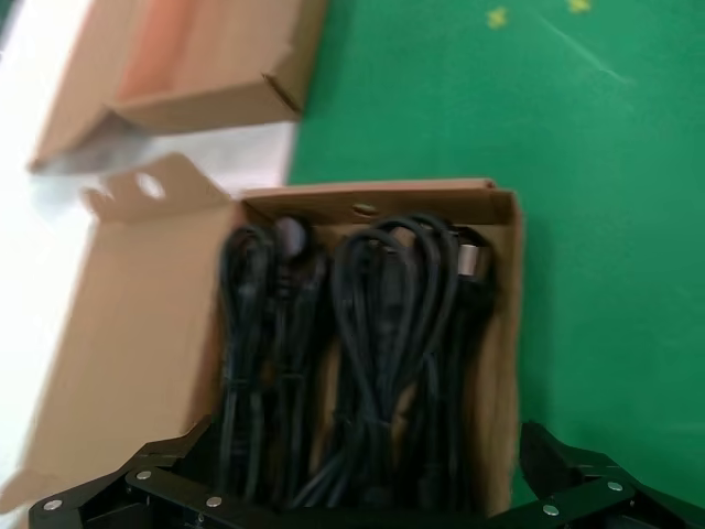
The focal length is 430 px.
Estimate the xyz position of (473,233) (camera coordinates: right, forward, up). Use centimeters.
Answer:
(7.2, 25.3, 1.7)

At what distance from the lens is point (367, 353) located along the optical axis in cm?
23.1

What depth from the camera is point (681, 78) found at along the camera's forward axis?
0.246 meters

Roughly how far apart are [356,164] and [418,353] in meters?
0.158

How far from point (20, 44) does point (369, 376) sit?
67.3 centimetres

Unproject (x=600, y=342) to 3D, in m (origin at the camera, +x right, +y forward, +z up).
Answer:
(0.131, 0.224, -0.042)

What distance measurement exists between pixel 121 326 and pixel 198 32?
0.296 meters

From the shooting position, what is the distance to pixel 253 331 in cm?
27.6

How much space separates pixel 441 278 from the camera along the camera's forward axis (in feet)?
0.744

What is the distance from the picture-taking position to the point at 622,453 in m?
0.207

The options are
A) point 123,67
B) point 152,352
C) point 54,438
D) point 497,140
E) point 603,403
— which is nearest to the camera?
point 603,403

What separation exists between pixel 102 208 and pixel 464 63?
32.1 centimetres

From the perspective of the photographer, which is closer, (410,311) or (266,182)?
(410,311)

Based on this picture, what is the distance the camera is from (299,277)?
11.31 inches

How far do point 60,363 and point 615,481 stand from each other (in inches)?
16.21

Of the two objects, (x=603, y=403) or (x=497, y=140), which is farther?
(x=497, y=140)

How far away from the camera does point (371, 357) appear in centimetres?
23.1

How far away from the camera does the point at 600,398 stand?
0.217m

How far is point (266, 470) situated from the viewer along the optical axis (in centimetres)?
26.9

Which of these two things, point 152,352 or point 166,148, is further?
point 166,148

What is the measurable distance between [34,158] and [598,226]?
1.660 feet

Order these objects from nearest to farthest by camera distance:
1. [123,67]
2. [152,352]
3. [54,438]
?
1. [152,352]
2. [54,438]
3. [123,67]

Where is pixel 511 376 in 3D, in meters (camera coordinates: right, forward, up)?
(0.084, 0.222, -0.059)
